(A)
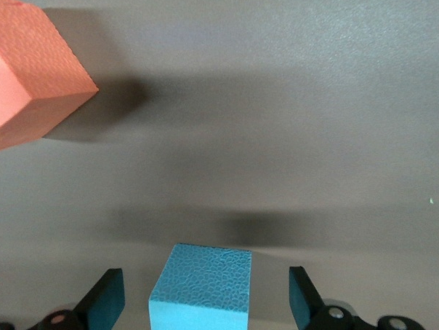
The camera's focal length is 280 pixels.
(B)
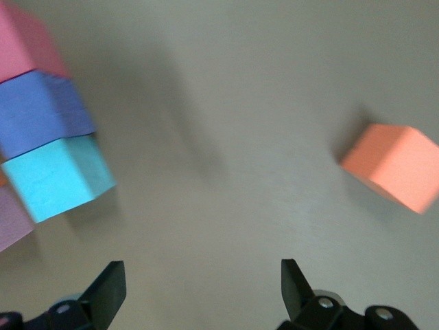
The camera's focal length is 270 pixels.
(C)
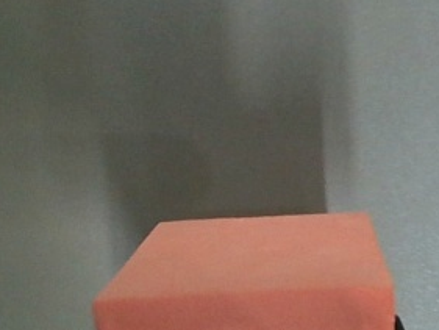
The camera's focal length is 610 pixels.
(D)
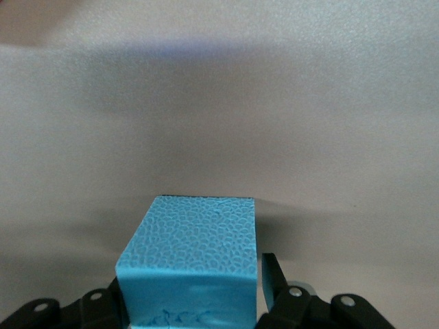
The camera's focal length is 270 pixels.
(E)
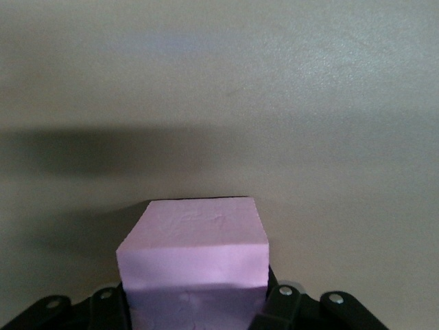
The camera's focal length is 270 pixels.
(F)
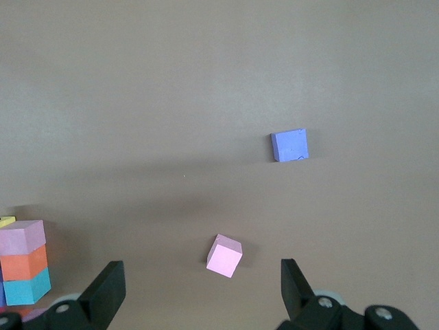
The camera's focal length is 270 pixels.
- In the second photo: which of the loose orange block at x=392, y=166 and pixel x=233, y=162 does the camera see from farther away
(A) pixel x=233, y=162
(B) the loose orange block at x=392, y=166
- A
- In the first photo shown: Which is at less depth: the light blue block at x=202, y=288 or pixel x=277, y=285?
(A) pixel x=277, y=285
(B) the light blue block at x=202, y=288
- B
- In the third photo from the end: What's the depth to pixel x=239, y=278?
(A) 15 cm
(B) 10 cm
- B
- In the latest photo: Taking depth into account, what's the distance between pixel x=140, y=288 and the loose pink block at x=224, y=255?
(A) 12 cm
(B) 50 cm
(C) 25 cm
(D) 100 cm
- C
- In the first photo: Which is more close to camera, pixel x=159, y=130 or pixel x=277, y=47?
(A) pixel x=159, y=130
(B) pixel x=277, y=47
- B
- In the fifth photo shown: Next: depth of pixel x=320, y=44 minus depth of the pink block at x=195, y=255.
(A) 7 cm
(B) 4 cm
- B
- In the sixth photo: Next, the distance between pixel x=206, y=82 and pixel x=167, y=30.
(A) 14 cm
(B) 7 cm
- A
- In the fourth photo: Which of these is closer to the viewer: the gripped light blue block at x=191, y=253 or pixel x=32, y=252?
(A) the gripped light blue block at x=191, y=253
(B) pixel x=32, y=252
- A
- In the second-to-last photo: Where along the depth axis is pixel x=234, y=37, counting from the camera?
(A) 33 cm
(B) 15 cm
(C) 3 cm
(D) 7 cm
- B
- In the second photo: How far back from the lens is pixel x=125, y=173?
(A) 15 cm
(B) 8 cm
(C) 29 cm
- C
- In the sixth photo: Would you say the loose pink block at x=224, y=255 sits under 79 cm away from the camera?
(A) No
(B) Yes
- B
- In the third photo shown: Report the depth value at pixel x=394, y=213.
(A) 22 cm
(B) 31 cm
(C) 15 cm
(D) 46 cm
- A
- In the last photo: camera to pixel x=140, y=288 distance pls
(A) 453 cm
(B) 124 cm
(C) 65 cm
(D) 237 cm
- C
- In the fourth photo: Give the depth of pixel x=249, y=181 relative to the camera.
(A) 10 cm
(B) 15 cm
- B
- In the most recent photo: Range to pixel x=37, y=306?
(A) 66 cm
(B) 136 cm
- A
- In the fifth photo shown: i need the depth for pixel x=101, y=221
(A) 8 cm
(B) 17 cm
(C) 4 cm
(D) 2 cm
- B
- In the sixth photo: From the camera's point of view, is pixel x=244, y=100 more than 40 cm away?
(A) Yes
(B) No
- A
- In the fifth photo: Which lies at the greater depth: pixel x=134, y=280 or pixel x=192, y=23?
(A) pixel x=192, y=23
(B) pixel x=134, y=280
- A
